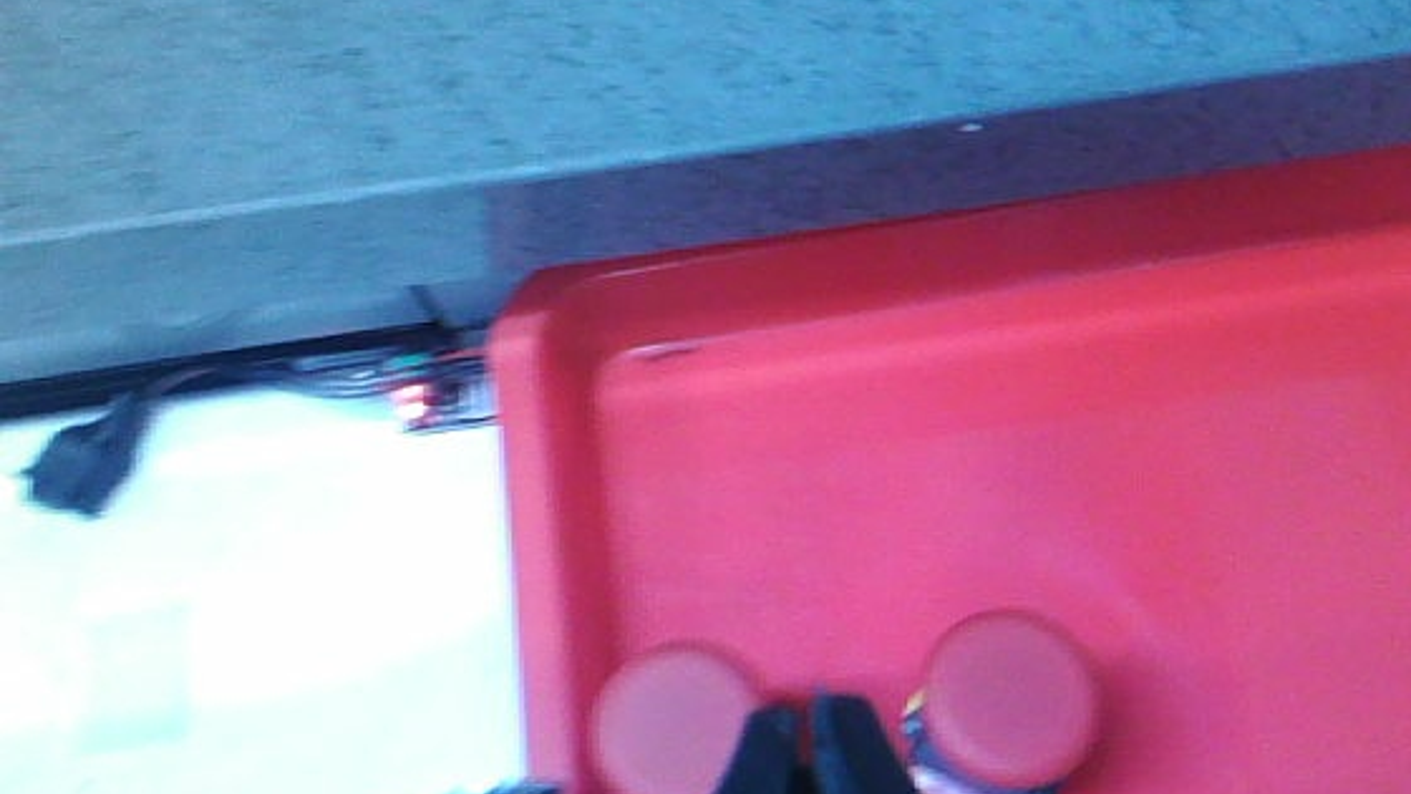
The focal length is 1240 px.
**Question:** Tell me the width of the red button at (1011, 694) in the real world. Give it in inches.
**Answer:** 1.4 in

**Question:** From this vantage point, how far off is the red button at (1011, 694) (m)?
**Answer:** 0.260 m

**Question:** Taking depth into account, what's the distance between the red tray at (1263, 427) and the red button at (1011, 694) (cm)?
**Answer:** 15.0 cm

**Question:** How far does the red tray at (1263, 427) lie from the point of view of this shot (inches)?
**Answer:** 14.3 in

